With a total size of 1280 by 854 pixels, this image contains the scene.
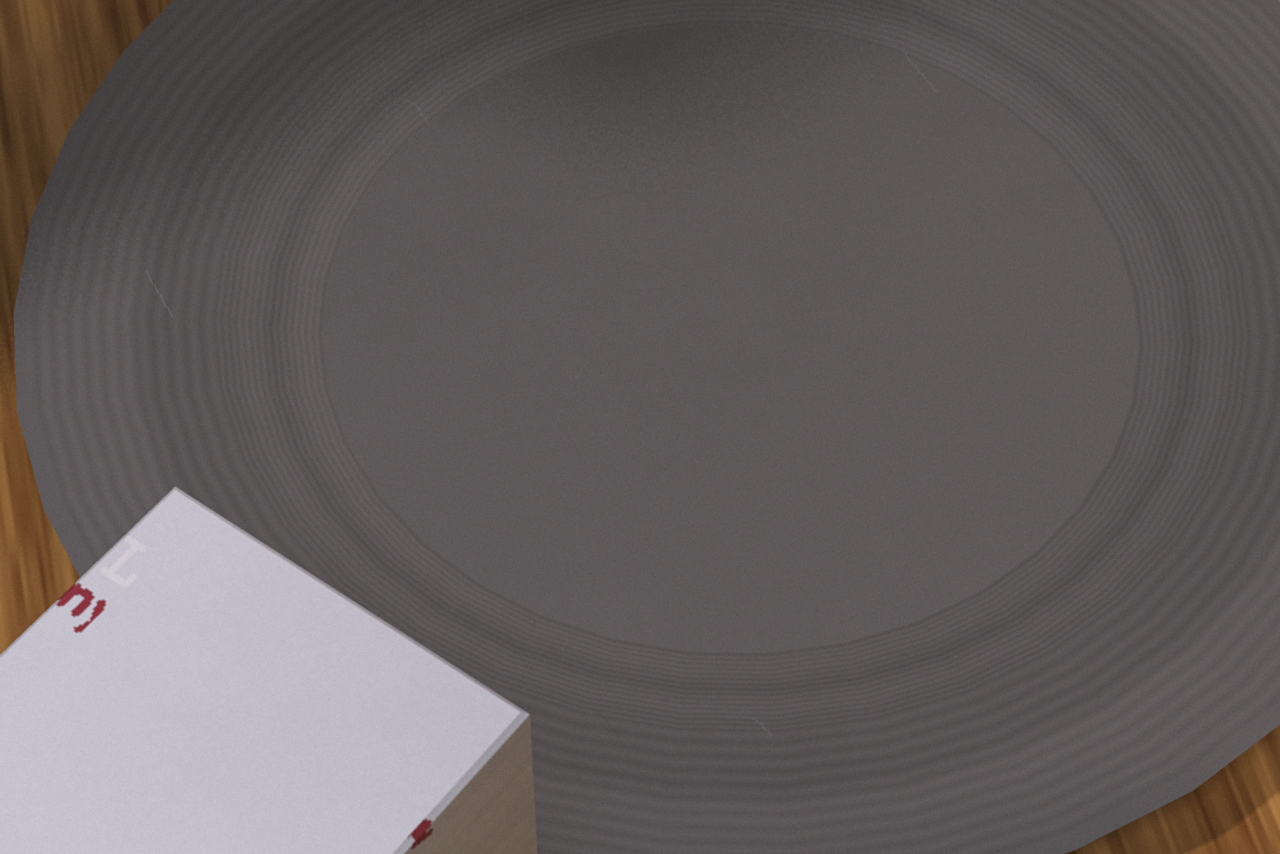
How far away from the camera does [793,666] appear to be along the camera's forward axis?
528mm

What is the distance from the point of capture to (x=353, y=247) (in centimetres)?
58.7

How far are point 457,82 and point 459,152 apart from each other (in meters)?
0.018

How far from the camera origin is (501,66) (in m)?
0.616

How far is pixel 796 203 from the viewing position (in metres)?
0.594

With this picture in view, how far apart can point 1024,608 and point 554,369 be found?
0.099 meters

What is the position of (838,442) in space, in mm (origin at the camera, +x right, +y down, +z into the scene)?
(36, 3, 559)

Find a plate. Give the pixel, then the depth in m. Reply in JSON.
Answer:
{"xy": [715, 383], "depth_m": 0.567}

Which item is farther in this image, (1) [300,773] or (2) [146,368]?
(2) [146,368]

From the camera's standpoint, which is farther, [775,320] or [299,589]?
[775,320]

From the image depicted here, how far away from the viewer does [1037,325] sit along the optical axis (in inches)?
22.66

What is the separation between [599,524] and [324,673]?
0.554ft

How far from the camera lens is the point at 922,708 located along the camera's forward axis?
0.517 m

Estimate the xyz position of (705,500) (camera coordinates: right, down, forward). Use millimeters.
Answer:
(12, 13, 551)

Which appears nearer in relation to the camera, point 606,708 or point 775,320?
point 606,708

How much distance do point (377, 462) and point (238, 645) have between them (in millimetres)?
173

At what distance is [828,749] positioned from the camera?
20.15 inches

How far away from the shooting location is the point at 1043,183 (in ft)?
1.960
